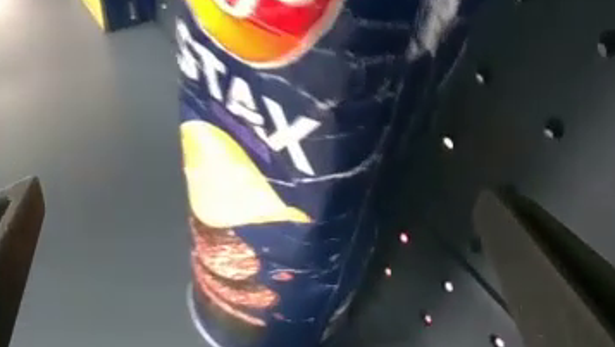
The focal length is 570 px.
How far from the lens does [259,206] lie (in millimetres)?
148

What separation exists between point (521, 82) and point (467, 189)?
3.9cm

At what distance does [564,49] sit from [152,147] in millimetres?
197

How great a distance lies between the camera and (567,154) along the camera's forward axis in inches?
5.91

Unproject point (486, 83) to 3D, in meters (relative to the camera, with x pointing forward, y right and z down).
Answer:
(0.162, 0.047, -0.024)

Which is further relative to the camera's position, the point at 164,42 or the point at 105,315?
the point at 164,42

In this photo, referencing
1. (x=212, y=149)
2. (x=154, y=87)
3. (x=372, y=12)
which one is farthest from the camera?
(x=154, y=87)

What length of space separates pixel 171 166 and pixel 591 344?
0.716ft

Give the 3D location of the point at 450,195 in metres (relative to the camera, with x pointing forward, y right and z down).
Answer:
(0.186, 0.044, 0.007)

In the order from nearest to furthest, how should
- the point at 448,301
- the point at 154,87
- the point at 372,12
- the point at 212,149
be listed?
the point at 372,12 → the point at 212,149 → the point at 448,301 → the point at 154,87

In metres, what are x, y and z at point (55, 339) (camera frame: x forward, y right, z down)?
(0.207, -0.098, 0.065)

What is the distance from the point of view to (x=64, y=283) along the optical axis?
0.22 meters

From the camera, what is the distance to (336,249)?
15.6cm

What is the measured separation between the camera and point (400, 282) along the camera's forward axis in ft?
0.72

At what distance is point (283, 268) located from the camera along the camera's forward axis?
6.38 inches

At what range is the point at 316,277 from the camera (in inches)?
6.50

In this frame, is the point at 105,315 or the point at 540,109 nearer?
the point at 540,109

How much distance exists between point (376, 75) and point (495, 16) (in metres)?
0.06

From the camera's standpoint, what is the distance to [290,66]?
0.11m

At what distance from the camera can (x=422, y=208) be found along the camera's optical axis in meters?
0.20

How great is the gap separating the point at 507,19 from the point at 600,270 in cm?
7.6
